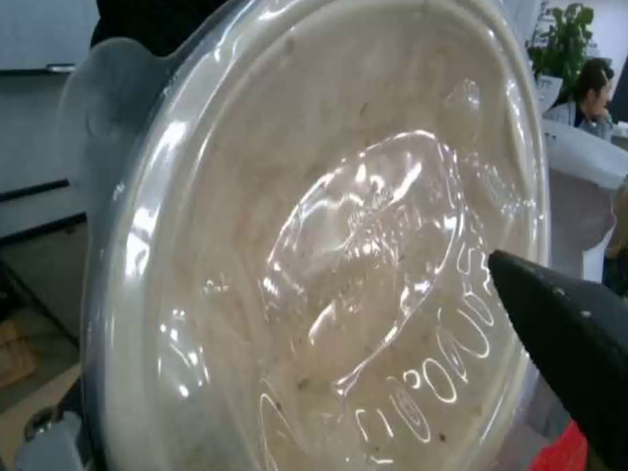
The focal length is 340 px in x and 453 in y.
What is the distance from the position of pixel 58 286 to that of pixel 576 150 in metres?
2.140

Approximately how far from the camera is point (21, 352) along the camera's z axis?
1385 millimetres

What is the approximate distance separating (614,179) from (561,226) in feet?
0.186

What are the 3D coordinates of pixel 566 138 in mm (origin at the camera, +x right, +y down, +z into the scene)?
(242, -69, 317)

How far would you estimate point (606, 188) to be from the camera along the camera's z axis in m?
0.287

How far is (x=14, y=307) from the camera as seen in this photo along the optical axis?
156.9cm

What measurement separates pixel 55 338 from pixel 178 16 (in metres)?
1.381

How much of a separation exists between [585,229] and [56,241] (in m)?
2.471

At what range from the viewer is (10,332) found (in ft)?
4.721

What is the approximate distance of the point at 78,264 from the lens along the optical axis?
6.213ft

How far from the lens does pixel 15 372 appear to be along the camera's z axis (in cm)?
131.9

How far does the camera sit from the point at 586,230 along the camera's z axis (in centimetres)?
30.8

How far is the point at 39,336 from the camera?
147.6 centimetres

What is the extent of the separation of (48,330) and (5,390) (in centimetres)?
27.2

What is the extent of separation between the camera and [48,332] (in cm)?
150.3

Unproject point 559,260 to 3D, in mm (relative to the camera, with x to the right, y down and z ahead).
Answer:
(250, 19, 335)

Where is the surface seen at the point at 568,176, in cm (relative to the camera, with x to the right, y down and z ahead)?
(23.8, -4.2, 30.9)
